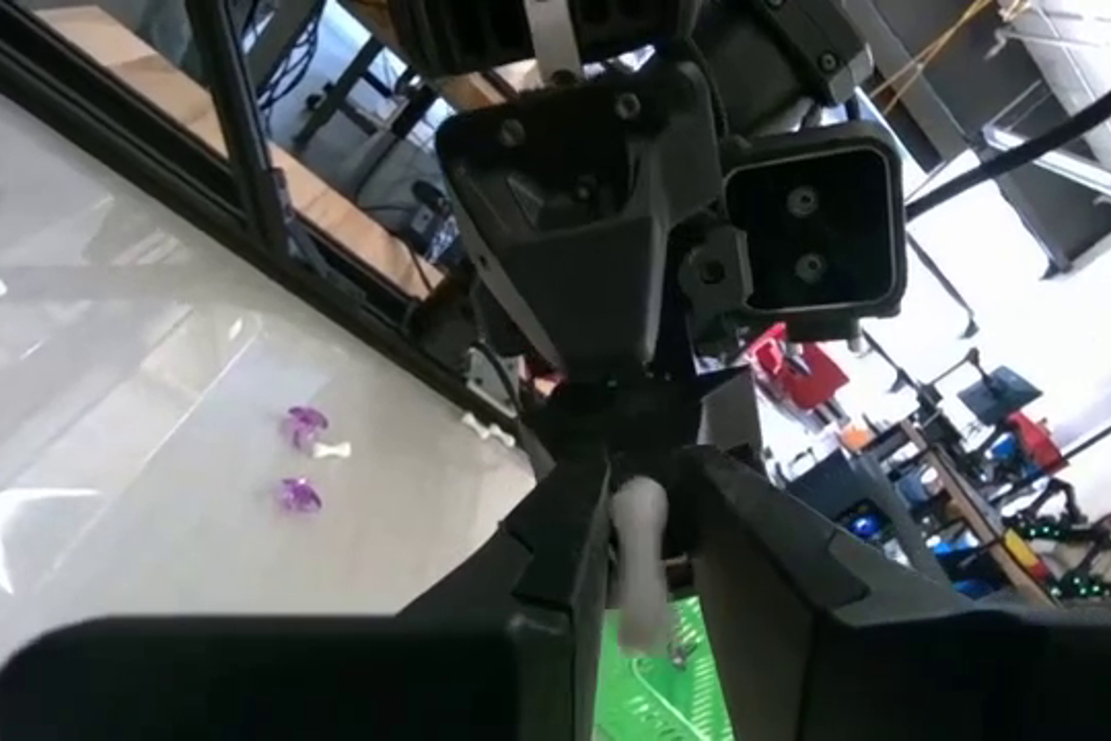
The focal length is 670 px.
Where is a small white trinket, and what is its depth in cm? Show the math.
Position in the image: (638, 554)
Edges: (638, 476), (647, 655)
Apparent size = sqrt((647 - 638)^2 + (655 - 476)^2) = 179 px
Physical size: about 2.7 cm
Depth = focal length * physical size / apparent size = 670 * 2.7 / 179 = 10.1 cm
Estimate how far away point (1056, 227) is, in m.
4.441
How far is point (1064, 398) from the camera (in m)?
3.920
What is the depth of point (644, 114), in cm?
13.6
